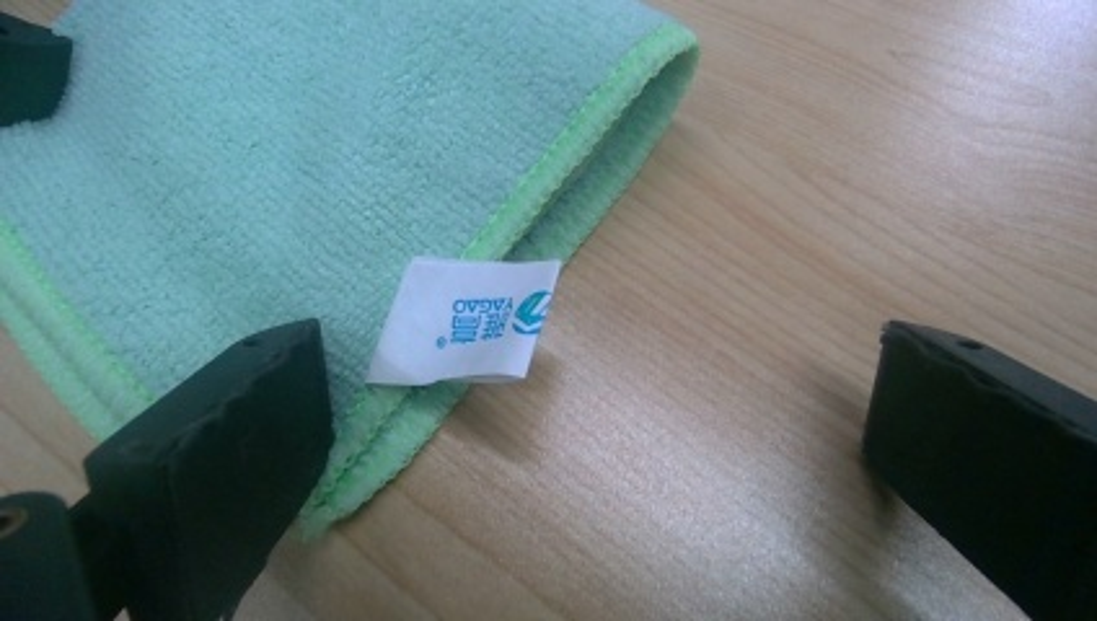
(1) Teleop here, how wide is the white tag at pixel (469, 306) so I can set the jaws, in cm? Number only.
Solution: 1.7
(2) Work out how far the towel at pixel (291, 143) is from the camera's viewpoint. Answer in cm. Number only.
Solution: 9.7
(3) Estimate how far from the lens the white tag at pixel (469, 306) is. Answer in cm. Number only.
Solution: 8.1
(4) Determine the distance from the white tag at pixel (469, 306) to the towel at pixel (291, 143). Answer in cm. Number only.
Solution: 4.6
